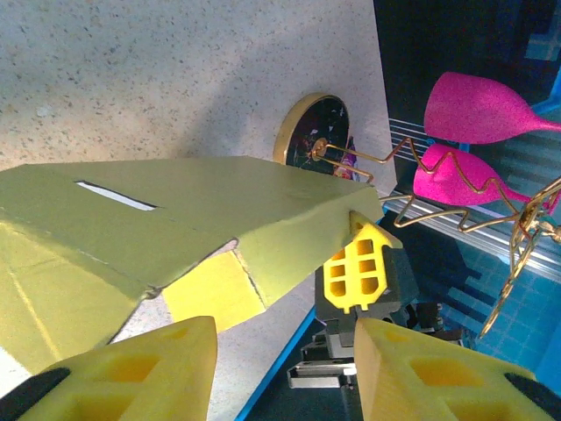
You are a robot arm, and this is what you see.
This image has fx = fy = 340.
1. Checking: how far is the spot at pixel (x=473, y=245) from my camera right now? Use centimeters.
78.2
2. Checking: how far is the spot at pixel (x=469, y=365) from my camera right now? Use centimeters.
6.5
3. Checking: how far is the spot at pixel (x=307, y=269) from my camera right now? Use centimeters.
16.8
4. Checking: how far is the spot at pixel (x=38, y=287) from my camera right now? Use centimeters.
11.7
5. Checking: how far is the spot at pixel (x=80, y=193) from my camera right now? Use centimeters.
16.1
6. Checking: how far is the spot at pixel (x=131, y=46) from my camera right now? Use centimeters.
27.7
